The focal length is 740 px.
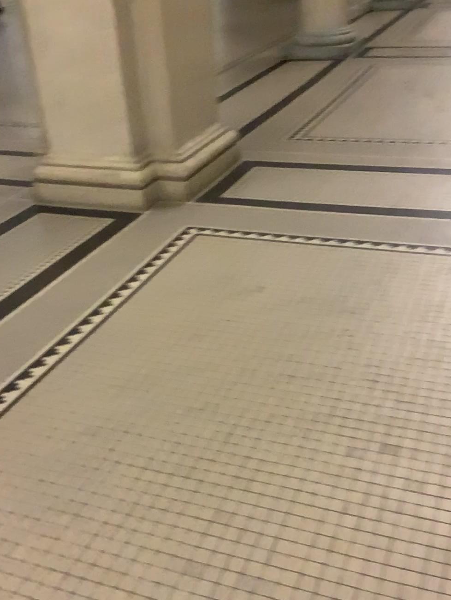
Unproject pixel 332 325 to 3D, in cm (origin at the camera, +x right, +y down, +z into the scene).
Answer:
(39, 10, 272)

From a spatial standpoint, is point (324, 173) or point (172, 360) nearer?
point (172, 360)

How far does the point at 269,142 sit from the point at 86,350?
258 centimetres

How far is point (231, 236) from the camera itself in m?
3.57

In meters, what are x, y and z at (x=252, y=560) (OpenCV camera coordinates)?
(0.06, 0.62, 1.73)

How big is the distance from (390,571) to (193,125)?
2996 mm

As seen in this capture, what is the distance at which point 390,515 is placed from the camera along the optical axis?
184 centimetres

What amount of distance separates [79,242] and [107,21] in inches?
45.9

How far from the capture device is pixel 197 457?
209 cm

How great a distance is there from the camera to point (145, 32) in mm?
3807

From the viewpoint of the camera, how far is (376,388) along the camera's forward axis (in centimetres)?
234

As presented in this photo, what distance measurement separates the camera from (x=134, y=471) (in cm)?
205

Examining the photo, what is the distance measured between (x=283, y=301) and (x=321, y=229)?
0.77 meters

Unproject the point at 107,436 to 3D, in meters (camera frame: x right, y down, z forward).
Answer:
(-0.35, 0.41, 2.20)

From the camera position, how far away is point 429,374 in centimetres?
239

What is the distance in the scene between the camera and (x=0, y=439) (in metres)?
2.21

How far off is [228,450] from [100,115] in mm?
2490

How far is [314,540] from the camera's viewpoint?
1782 mm

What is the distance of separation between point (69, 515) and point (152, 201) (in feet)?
7.92
